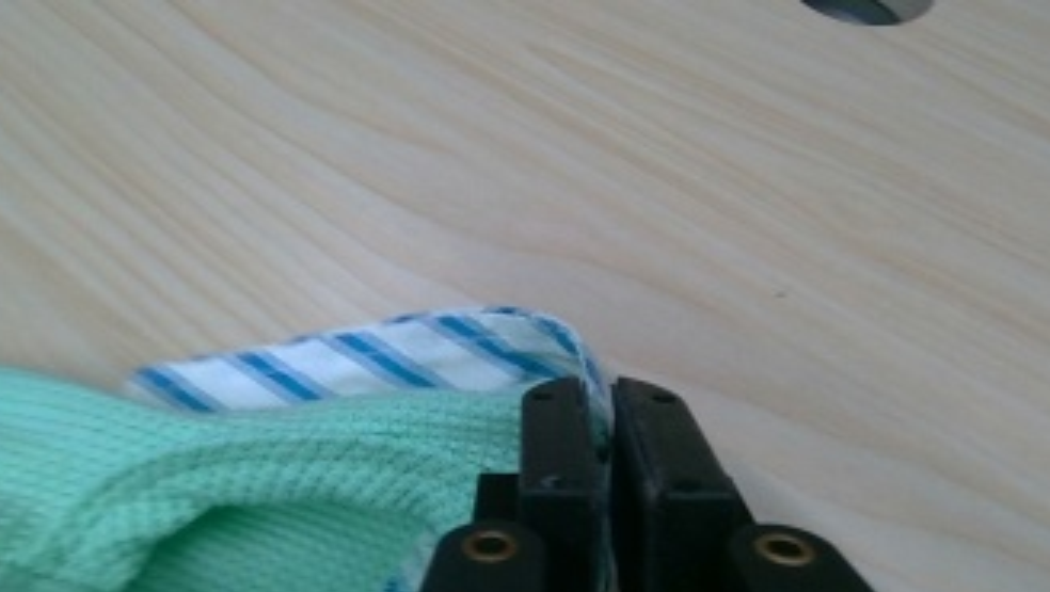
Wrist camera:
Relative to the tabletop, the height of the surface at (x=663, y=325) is 0.00 metres.
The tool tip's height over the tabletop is 0.03 metres.
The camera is 0.14 metres above the tabletop.
